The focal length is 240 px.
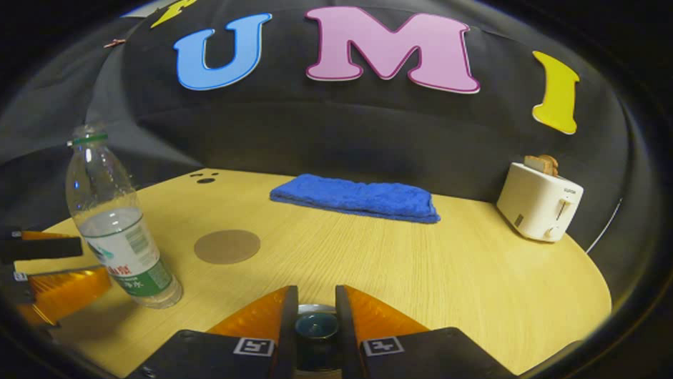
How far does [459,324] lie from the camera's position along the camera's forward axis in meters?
0.177

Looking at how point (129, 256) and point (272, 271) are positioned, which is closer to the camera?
point (129, 256)

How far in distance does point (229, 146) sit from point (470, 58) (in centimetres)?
73.9

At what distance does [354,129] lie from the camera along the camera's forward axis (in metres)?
0.553

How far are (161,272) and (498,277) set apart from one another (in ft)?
1.391

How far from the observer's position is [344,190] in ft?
1.752

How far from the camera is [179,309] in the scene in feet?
0.563

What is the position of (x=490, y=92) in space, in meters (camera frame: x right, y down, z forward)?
(0.374, -0.268, 0.409)

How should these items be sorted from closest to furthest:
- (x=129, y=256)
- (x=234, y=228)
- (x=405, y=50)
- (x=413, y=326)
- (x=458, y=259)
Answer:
(x=413, y=326)
(x=129, y=256)
(x=458, y=259)
(x=234, y=228)
(x=405, y=50)

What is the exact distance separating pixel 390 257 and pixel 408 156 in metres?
0.333

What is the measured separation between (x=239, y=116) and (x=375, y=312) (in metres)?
0.661

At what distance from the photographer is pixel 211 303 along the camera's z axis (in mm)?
193

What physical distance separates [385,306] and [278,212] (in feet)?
1.198

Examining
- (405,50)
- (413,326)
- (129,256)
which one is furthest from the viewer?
(405,50)

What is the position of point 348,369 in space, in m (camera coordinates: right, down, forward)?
(0.006, 0.070, 0.056)

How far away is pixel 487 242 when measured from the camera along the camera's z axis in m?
0.347

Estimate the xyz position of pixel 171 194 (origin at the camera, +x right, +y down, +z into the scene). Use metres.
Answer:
(-0.445, 0.008, 0.503)

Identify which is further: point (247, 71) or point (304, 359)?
point (247, 71)

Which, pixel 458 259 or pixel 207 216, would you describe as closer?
pixel 458 259

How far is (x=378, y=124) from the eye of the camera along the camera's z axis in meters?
0.531

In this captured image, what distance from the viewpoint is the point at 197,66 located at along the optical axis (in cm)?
53.1

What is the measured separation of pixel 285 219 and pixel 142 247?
11.02 inches

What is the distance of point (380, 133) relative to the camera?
0.542m
